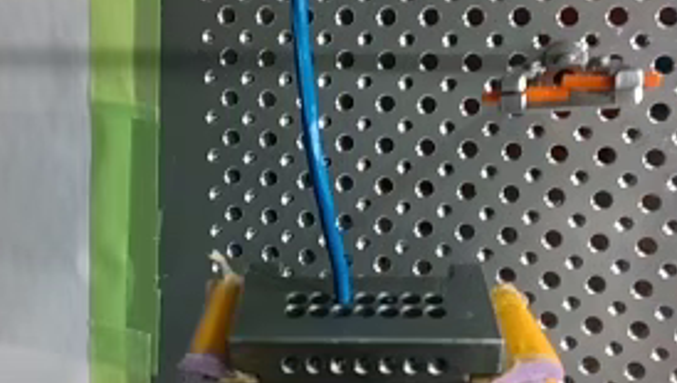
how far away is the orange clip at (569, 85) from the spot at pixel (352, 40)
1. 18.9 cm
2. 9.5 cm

1. 18.9 cm

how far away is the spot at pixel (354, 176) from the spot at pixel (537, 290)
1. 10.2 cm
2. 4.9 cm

1. 10.2 cm

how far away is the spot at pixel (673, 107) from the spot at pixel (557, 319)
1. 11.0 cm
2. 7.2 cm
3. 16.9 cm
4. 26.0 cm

1. 11.0 cm

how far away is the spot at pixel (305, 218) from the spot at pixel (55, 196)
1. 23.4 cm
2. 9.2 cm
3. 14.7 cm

3. 14.7 cm

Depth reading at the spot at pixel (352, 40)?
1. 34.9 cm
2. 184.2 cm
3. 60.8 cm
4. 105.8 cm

1. 34.9 cm

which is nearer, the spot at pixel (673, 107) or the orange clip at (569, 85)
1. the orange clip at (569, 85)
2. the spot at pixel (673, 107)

1. the orange clip at (569, 85)

